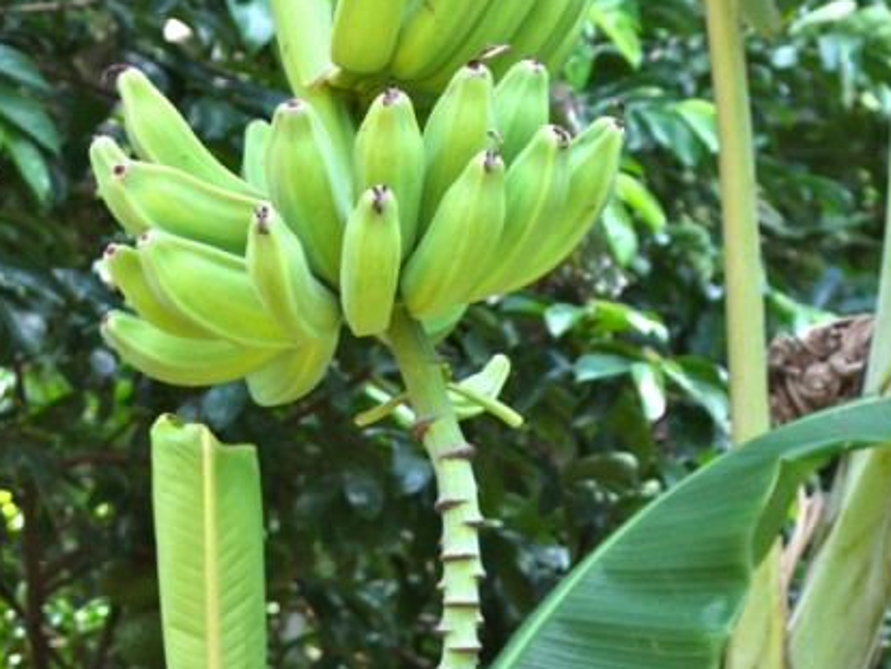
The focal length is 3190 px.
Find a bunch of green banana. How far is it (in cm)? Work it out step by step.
Position in the image: (338, 222)
Endpoints: (110, 276), (620, 147)
Size in pixels = √((620 − 110)² + (276 − 147)²) = 526 px
True size ≈ 36.7 cm
Distance from the camera = focal length × true size / size in pixels = 3190 × 36.7 / 526 = 222.6 cm
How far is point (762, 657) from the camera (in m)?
3.166
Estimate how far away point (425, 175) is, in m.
2.229
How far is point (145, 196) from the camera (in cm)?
223.7
